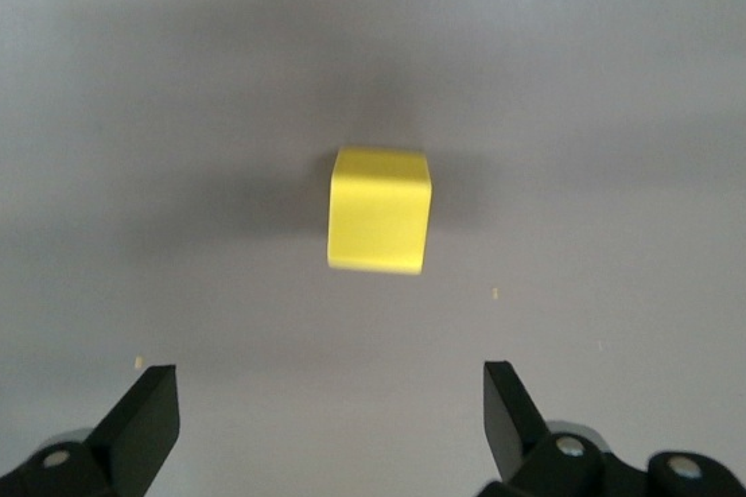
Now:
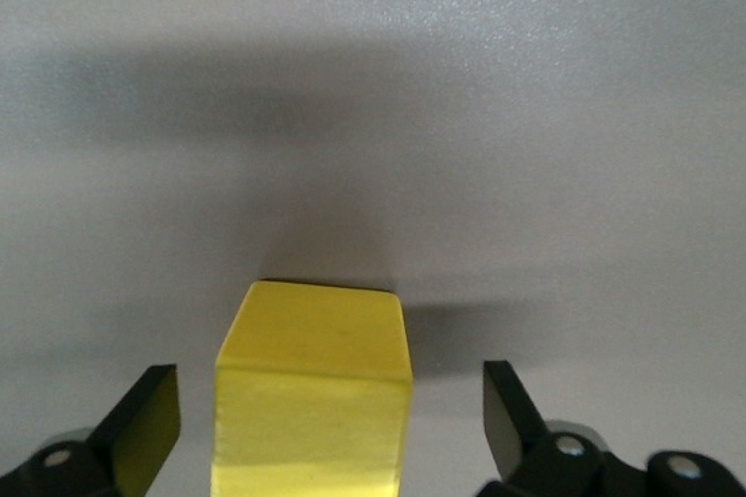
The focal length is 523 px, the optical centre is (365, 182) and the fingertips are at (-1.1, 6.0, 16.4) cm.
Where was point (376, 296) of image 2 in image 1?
[413, 152]
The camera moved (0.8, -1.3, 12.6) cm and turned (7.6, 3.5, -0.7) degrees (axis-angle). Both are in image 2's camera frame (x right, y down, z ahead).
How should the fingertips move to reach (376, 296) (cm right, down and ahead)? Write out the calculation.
Same point in image 1: (413, 152)
Lens distortion: small
Without the rotation = (413, 152) rotated by (-7.6, -3.5, 0.7) degrees = (381, 222)
Parallax in y = 222 - 296 = -74 px
Pixels from centre = 222 - 182 = 40 px
Depth = (focal length · move down - pixels from centre · move ahead) / parallax = (523 · (-1.3) - 40 · 12.6) / (-74) = (-679.9 - 504) / (-74) = -1183.9 / (-74) = 16.0 cm
Right of the camera = (x - centre x) · depth / focal length = (376 - 365) · 16.0 / 523 = 0.3 cm
Down from the camera = (y - centre y) · depth / focal length = (296 - 182) · 16.0 / 523 = 3.5 cm
From the fingertips = (right, down, depth) - fingertips = (0.3, 3.5, 16.0) - (-1.1, 6.0, 16.4) = (1.4, -2.5, -0.4) cm
Between the fingers? no
